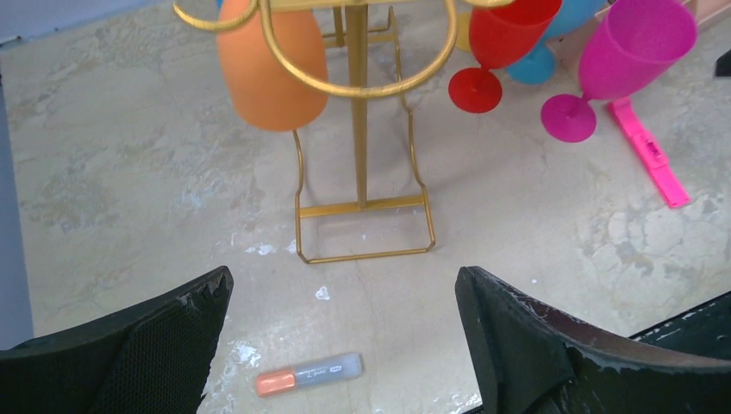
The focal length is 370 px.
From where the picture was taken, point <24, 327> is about 17.3 inches away.
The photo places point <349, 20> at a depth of 6.7 inches.
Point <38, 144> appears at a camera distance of 20.1 inches.
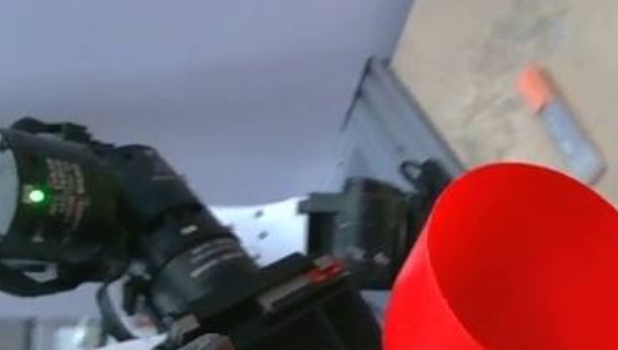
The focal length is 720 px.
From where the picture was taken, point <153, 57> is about 30.8 inches away.
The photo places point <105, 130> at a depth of 32.3 inches.
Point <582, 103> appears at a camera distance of 20.4 inches.
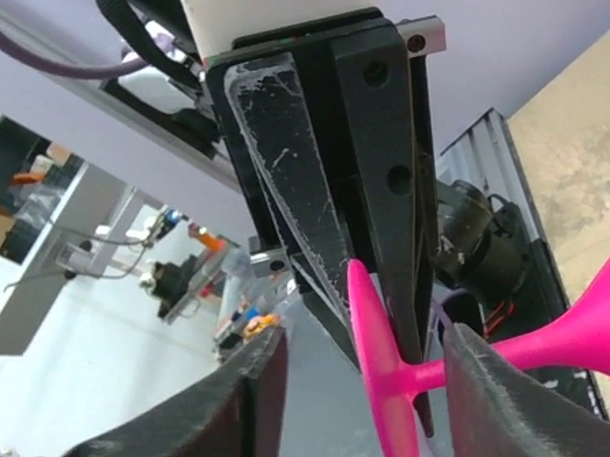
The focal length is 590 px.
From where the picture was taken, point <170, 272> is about 68.6 inches away.
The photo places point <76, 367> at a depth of 104.8 inches.
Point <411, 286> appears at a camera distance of 7.2 inches.
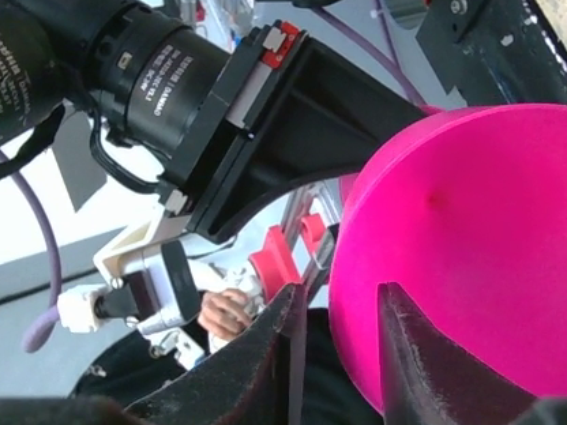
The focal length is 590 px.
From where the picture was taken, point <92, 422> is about 1.4 inches away.
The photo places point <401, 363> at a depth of 3.6 inches.
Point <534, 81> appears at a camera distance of 16.1 inches.
